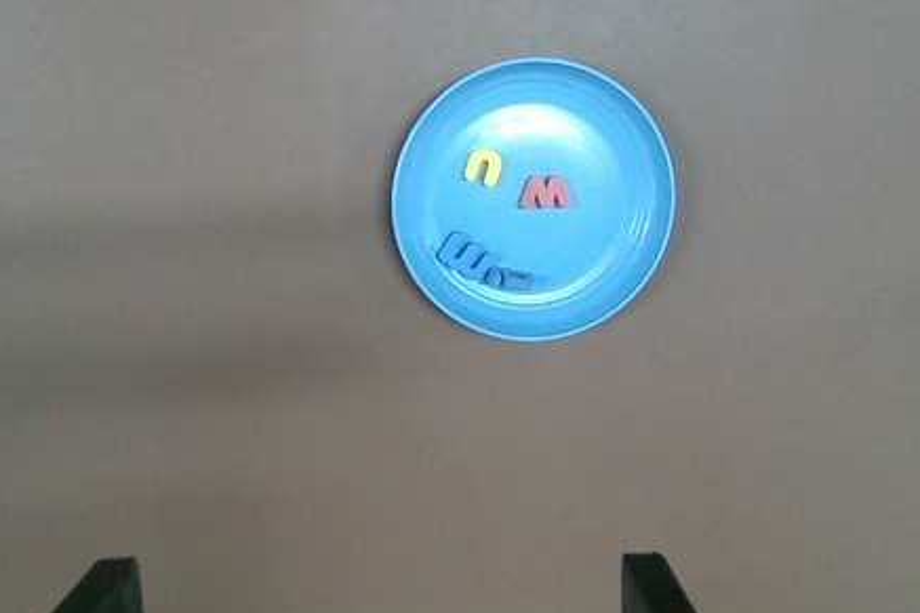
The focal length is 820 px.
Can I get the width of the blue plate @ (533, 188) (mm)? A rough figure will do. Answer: 197 millimetres.
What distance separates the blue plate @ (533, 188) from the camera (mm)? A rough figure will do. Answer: 583 millimetres.
